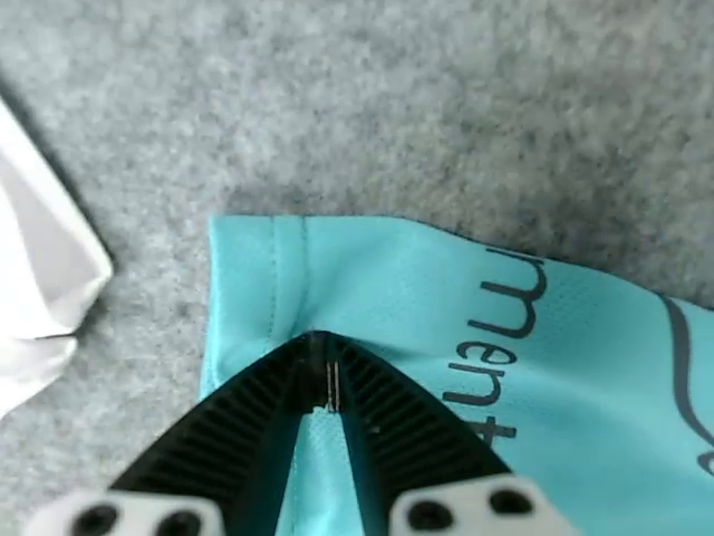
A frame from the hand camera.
Estimate how far from the lens the white cloth at (x=32, y=280) is. In mm, please. Format: JSON
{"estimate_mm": 97}
Range to pixel (x=488, y=213)? In mm, please. Format: JSON
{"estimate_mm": 106}
Give me the range from the camera to pixel (x=457, y=316). In mm, please. Format: JSON
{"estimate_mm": 111}
Pixel (x=619, y=461) is how far from the camera? In mm, please. Format: JSON
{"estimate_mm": 124}
How far away from the viewer does pixel (x=366, y=322) sit? In mm, please. Format: JSON
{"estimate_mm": 113}
